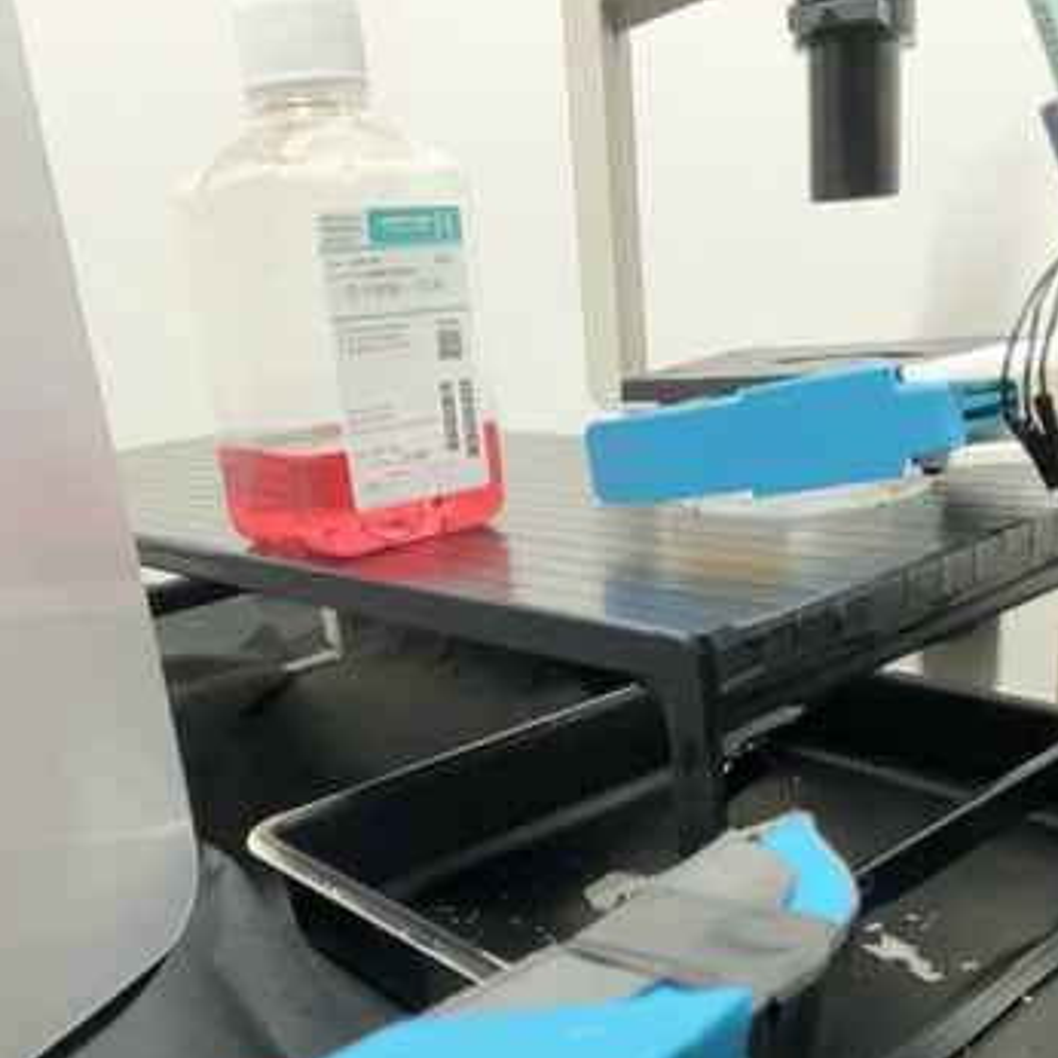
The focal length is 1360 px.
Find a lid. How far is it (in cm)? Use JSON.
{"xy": [295, 32], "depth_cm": 39.7}
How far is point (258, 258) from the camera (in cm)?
39.9
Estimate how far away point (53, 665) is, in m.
0.418
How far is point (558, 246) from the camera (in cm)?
103.4
